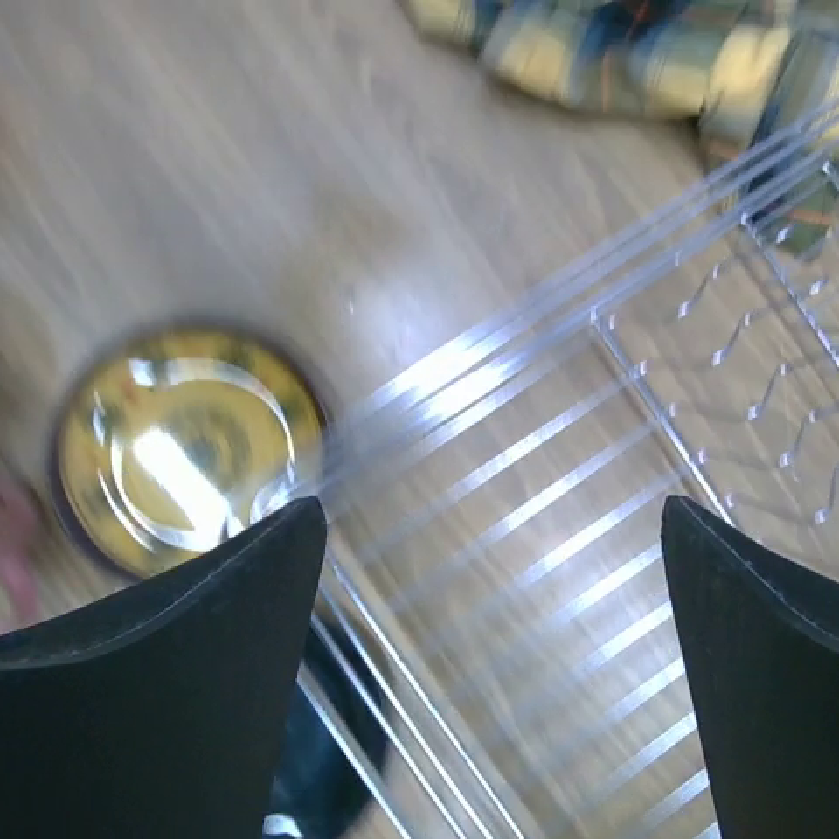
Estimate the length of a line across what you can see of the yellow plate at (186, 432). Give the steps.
Real span ≈ 14.8 cm
Edge pixels: (57, 510), (297, 369)
Span in the image = √((297 - 57)² + (510 - 369)²) = 278 px
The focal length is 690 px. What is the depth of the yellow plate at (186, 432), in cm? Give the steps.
Depth = focal length · real span / span in the image = 690 · 14.8 / 278 = 36.7 cm
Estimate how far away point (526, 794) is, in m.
0.394
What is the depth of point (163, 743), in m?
0.083
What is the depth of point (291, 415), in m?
0.386
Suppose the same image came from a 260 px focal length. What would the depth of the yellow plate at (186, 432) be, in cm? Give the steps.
Depth = focal length · real span / span in the image = 260 · 14.8 / 278 = 13.8 cm
